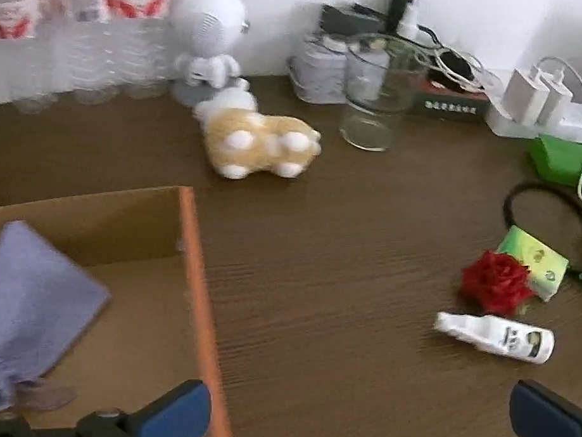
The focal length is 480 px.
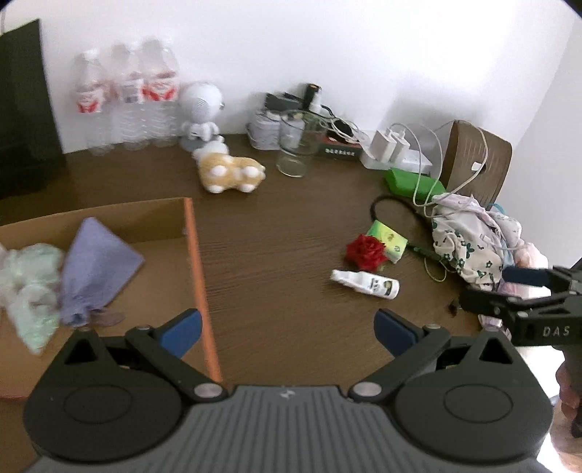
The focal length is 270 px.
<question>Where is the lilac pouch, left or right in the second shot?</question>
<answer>left</answer>
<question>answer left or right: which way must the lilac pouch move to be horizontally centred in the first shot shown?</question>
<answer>right</answer>
